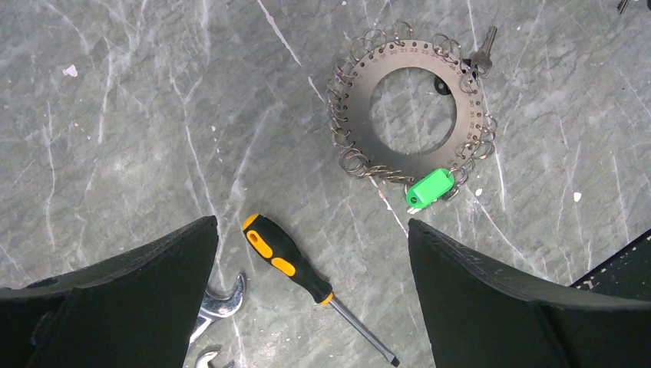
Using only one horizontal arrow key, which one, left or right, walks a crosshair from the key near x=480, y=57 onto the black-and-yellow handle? left
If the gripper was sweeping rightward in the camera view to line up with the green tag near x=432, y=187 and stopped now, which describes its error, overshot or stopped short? stopped short
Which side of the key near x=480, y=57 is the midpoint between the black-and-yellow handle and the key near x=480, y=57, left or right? left
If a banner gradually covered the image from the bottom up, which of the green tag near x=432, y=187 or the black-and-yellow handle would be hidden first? the black-and-yellow handle
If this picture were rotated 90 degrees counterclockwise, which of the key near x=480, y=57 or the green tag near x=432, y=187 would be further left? the key
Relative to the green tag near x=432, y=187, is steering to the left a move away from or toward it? away from
